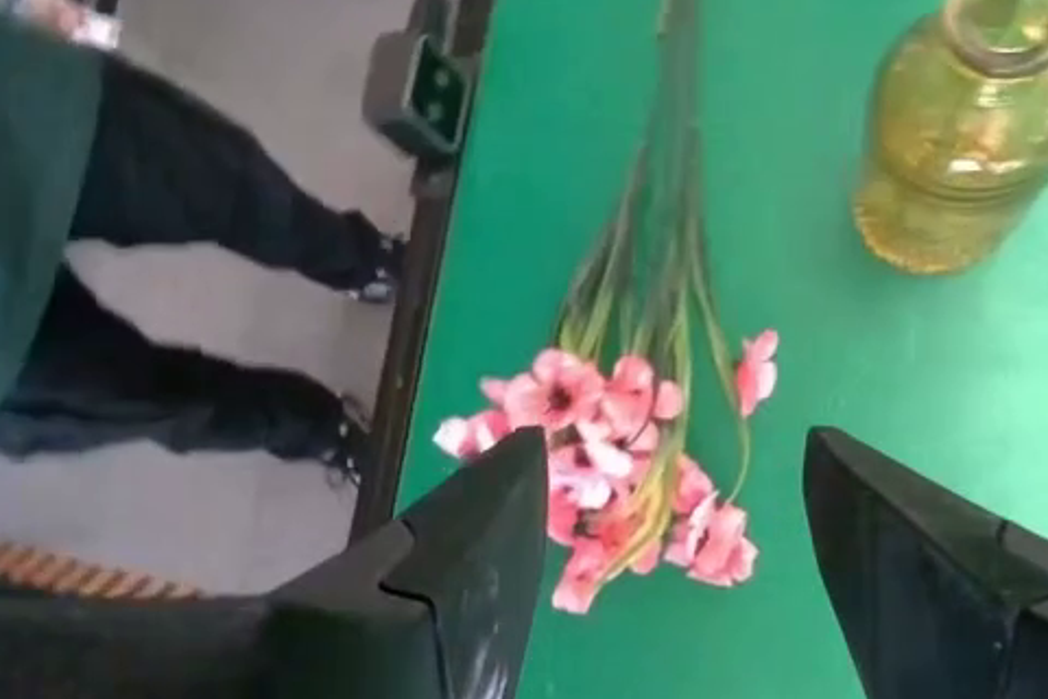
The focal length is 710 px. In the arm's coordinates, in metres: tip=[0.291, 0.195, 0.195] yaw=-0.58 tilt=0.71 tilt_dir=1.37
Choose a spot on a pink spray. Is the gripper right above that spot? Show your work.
Pink spray: at (614, 451)
Where the gripper would land: (780, 515)
Gap right in the image ≈ -0.053 m
Gap up in the image ≈ 0.020 m
Image right, in the arm's axes = (cos(yaw), sin(yaw)) = (cos(-0.58), sin(-0.58)) = (0.836, -0.548)
Image up, in the arm's axes = (-sin(yaw), cos(yaw)) = (0.548, 0.836)
Move = gap right × image right + gap up × image up = -0.053 × (0.836, -0.548) + 0.020 × (0.548, 0.836) = (-0.033, 0.046) m
New position = tip + move = (0.291, 0.195) + (-0.033, 0.046) = (0.258, 0.241) m
Length of the move = √((-0.033)² + 0.046²) = 0.057 m
Lined up (within 0.02 m)? 0.057 ≥ 0.02, so no
